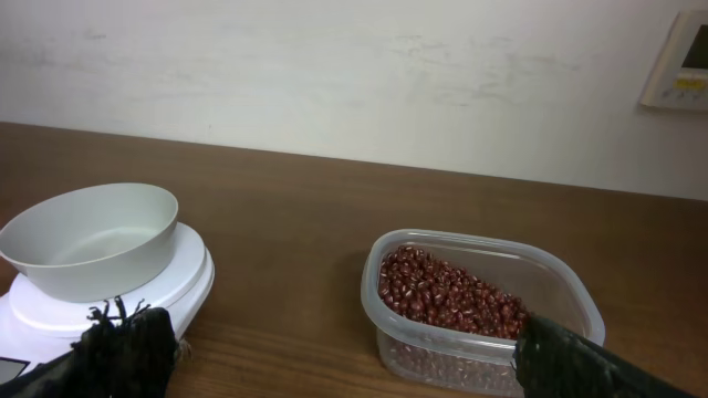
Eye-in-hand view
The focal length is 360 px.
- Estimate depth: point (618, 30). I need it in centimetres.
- 49.1 centimetres.
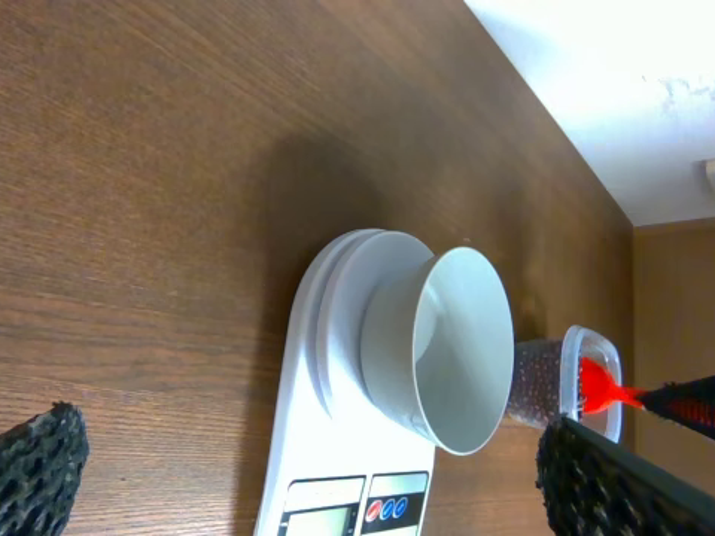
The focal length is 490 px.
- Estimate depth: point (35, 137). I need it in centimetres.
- 19.6 centimetres.
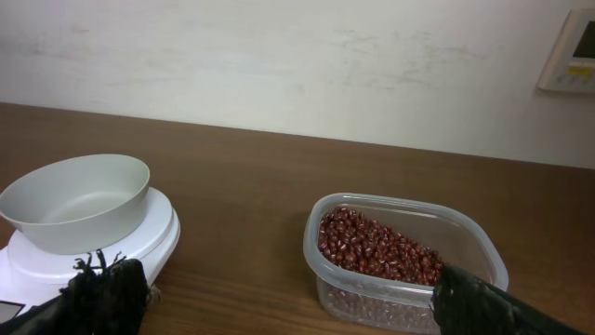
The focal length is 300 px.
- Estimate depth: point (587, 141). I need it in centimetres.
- 55.5 centimetres.
